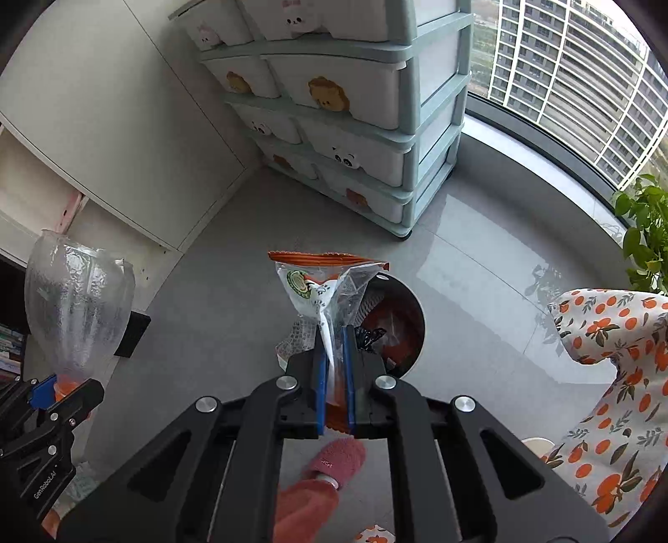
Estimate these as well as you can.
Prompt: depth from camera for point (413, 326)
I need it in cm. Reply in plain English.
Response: Point (413, 326) sits 48.4 centimeters from the camera.

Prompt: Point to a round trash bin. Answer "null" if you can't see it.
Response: (411, 318)

